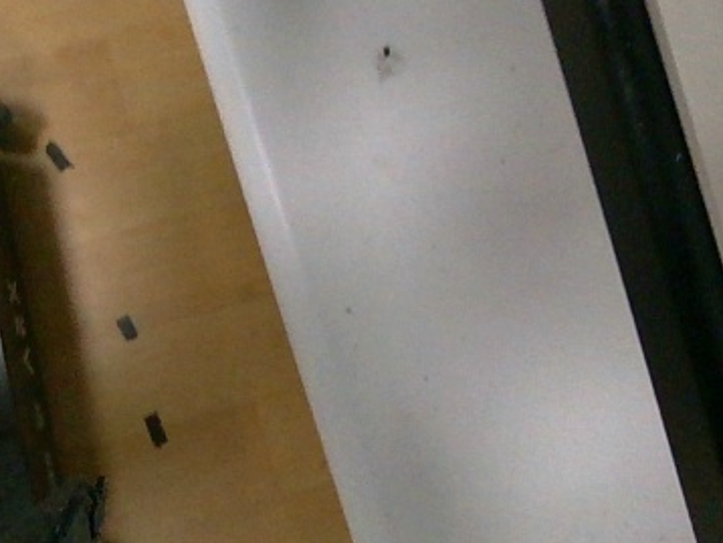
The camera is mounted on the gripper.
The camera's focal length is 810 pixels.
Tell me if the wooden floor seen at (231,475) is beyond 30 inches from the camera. yep
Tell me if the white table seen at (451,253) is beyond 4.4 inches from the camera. yep
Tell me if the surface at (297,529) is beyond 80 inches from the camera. nope
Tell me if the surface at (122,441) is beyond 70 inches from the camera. nope
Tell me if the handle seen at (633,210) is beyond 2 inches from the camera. yep
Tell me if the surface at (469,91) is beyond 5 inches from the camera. yep
